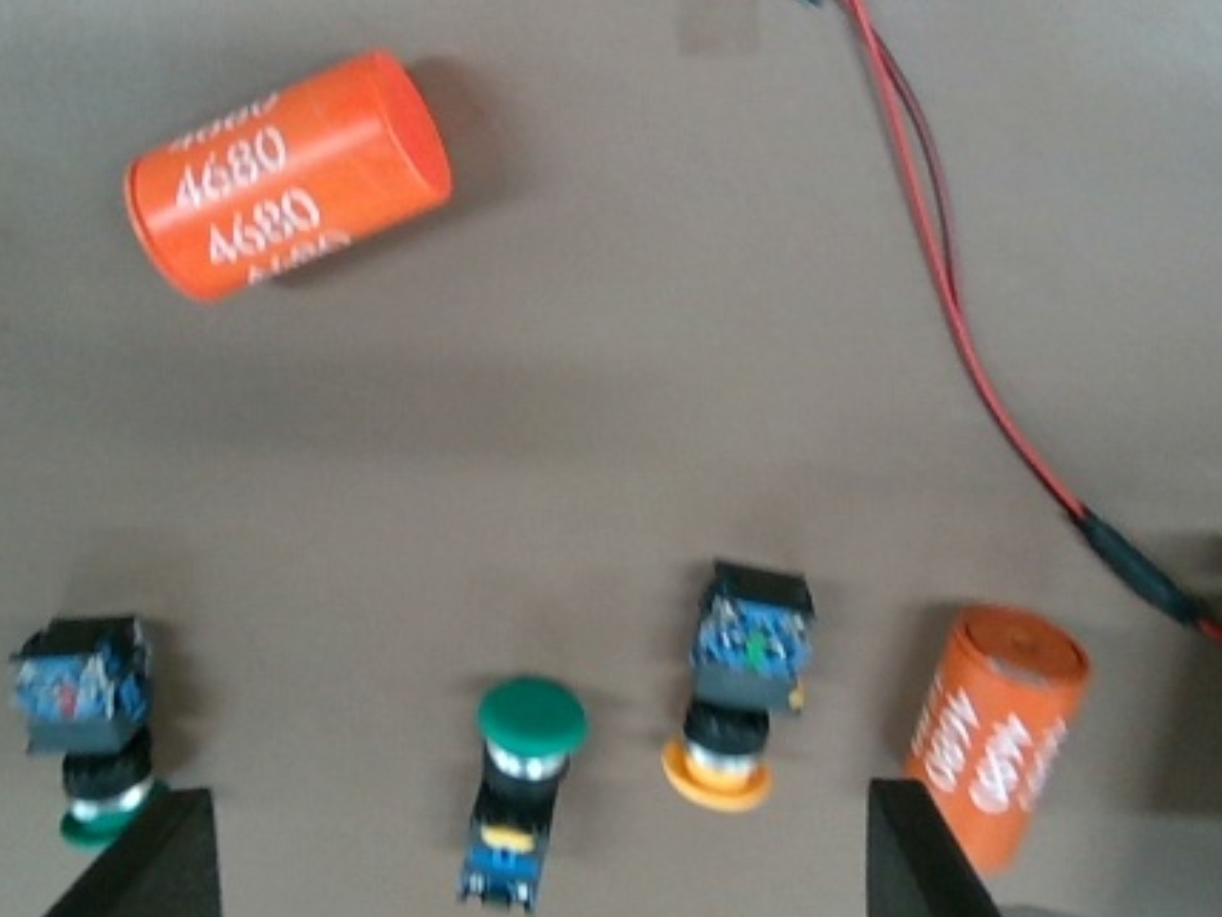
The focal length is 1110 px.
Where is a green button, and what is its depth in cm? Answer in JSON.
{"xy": [517, 784], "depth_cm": 38.3}
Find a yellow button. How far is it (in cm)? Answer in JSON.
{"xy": [736, 679], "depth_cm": 36.6}
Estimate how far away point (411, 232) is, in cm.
34.8
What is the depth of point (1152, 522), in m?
0.369
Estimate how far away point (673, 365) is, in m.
0.359
